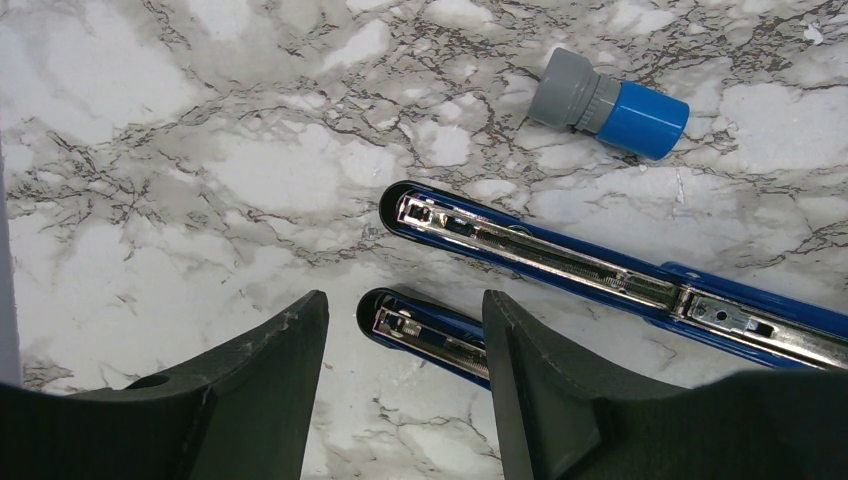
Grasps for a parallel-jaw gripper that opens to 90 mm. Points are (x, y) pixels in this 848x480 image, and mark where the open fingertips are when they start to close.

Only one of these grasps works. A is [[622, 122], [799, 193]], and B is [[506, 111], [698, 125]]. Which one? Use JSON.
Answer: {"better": "B", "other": "finger_hits_object"}

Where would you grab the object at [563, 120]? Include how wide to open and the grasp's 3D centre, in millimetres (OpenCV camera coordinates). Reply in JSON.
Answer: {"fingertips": [[582, 163], [620, 65]], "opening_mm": 49, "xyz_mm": [82, -62, 205]}

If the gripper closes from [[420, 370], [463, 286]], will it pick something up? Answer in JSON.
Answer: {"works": true}

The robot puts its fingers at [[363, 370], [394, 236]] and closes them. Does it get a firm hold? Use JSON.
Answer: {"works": true}

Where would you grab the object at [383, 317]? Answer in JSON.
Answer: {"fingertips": [[414, 366], [444, 282]]}

